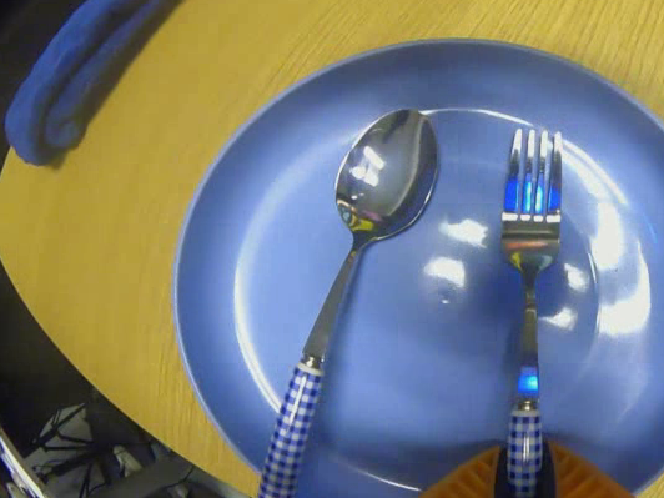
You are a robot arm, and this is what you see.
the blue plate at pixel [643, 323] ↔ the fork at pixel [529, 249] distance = 0.05 m
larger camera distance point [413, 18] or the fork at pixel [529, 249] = point [413, 18]
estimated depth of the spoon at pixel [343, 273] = 0.14 m
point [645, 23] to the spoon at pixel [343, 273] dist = 0.19 m
